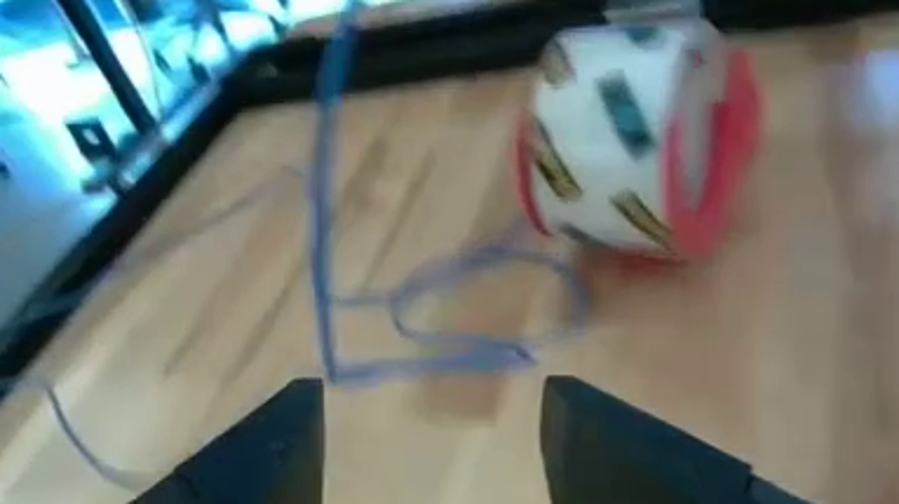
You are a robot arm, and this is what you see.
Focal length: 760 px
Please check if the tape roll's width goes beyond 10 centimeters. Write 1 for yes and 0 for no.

0

